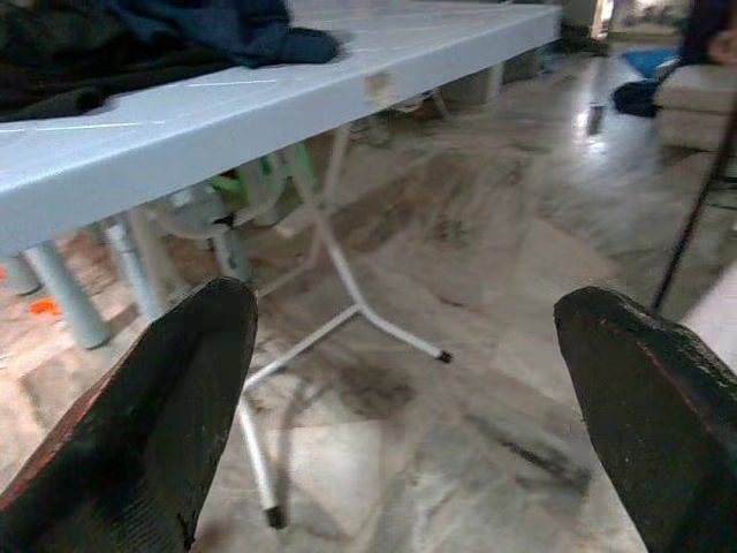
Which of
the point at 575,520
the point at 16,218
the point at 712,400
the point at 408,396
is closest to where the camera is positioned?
the point at 712,400

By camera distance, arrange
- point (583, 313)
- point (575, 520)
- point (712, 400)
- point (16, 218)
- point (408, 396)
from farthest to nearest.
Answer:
point (408, 396), point (575, 520), point (16, 218), point (583, 313), point (712, 400)

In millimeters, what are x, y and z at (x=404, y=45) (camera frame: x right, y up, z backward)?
(42, 258, -522)

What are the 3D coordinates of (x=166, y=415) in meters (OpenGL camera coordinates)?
(-0.027, -0.019, -0.061)

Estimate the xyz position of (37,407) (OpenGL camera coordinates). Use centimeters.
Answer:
(-75.2, -30.2, -105.8)

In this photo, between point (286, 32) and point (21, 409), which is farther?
point (21, 409)

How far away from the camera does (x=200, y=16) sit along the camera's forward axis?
442 millimetres

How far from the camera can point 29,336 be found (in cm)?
124.1

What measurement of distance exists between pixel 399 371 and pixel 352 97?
75.9 centimetres

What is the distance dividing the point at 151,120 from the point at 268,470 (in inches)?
30.03

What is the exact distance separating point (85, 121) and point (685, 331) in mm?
433

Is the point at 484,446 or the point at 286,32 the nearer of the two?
the point at 286,32

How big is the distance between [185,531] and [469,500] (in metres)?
0.897

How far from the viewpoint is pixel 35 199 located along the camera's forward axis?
29.0 centimetres

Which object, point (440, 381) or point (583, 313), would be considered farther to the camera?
point (440, 381)

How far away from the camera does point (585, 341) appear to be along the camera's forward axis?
90 mm

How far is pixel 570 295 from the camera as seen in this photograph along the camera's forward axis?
0.101m

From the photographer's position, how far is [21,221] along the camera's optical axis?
0.943 feet

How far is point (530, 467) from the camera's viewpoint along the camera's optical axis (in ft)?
2.904

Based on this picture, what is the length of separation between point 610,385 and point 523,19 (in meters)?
0.653

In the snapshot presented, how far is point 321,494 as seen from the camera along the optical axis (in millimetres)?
885

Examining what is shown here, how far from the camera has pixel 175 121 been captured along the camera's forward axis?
1.184 feet

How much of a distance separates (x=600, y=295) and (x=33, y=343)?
4.816 feet
